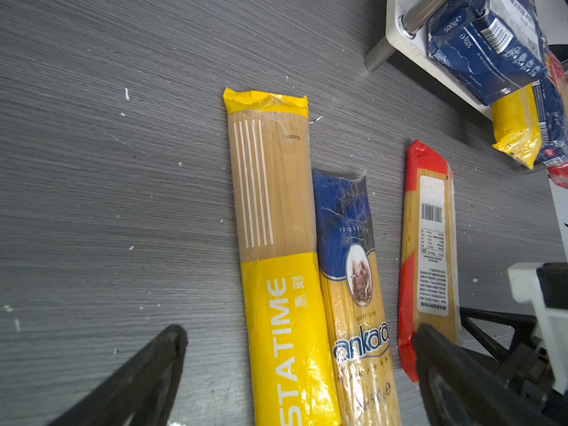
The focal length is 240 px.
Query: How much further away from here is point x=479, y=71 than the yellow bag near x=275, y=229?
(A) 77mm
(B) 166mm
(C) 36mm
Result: (A) 77mm
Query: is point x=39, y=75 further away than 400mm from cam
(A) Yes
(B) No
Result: (B) No
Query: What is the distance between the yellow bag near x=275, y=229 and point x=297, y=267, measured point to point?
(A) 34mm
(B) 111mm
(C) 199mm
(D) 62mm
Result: (A) 34mm
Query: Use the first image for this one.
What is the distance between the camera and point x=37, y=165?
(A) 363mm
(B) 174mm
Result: (B) 174mm
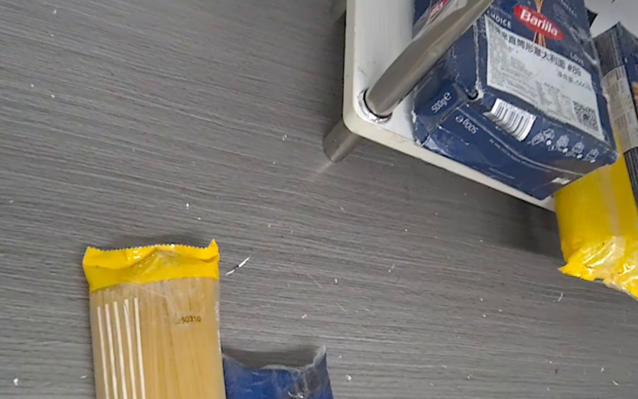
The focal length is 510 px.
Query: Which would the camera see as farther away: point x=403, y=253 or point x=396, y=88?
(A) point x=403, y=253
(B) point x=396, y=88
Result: (A) point x=403, y=253
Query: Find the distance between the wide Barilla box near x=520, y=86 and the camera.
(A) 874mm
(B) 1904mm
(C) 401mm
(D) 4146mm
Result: (C) 401mm
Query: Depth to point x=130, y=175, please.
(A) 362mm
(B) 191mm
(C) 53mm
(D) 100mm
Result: (A) 362mm
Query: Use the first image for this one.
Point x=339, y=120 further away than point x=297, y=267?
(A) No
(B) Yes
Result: (B) Yes
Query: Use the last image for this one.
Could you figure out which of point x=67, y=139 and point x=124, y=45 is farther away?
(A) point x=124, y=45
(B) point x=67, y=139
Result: (A) point x=124, y=45
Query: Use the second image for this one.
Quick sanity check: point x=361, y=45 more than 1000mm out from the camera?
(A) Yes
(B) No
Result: (B) No
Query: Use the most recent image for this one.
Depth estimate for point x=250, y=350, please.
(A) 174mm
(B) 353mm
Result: (B) 353mm
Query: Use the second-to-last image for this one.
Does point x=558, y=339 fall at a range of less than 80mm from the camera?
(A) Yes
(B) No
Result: (B) No
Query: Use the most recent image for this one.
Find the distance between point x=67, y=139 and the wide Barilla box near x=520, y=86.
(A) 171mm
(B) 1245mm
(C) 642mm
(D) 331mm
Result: (D) 331mm
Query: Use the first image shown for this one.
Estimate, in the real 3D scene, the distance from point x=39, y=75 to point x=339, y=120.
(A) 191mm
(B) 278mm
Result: (B) 278mm
